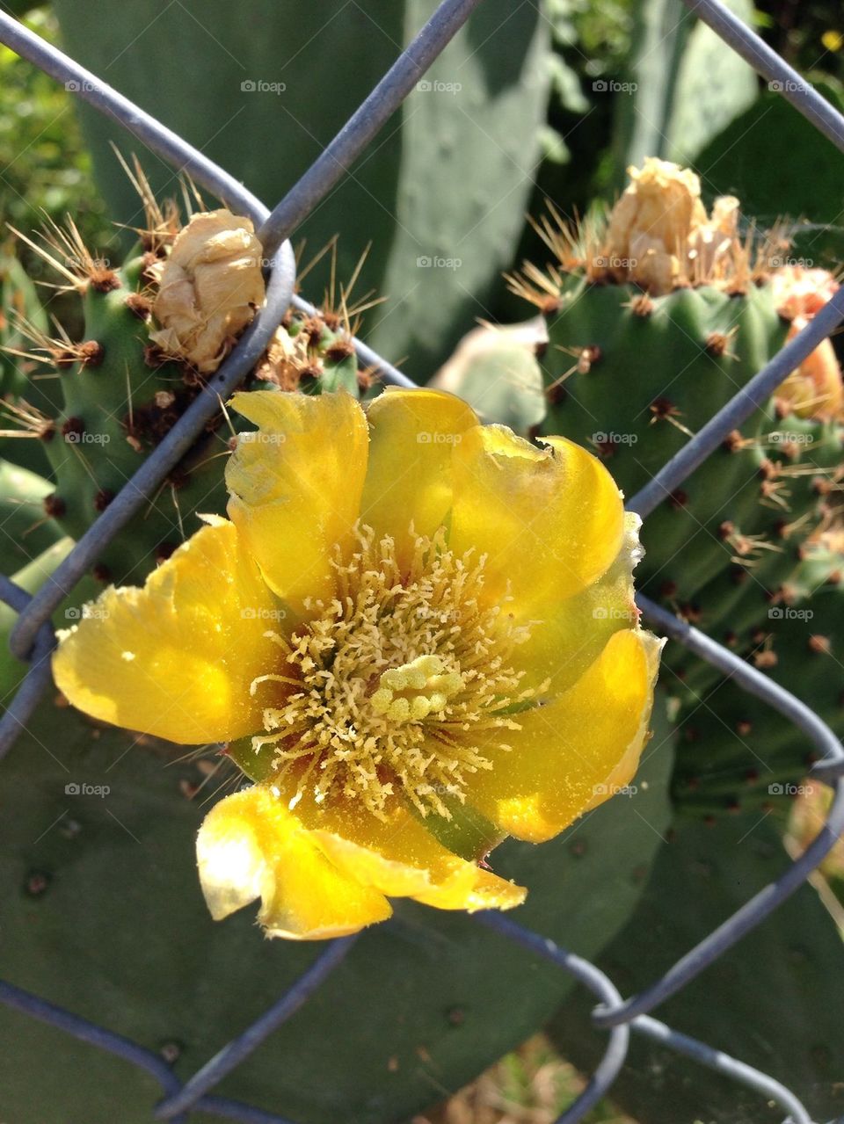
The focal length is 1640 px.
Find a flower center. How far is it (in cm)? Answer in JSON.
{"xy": [396, 680], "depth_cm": 21.0}
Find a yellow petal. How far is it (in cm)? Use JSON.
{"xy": [403, 858], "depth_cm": 20.2}
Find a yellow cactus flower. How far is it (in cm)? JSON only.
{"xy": [382, 656], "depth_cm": 22.5}
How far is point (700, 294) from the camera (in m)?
0.25
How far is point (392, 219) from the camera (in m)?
0.32
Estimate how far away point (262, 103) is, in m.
0.29
